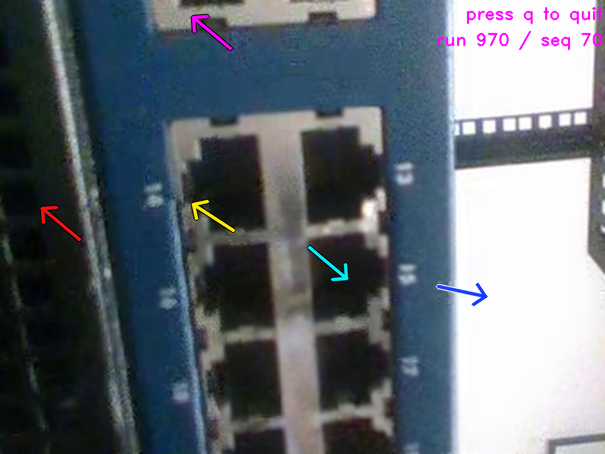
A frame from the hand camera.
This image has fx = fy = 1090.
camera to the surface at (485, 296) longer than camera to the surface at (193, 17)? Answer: yes
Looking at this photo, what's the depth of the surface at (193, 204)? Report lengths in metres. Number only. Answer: 0.136
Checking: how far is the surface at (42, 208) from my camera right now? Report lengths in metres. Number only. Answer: 0.125
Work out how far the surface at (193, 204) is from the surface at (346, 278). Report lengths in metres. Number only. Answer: 0.022
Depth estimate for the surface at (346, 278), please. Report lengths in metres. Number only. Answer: 0.142
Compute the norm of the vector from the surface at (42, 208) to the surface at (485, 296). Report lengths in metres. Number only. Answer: 3.749
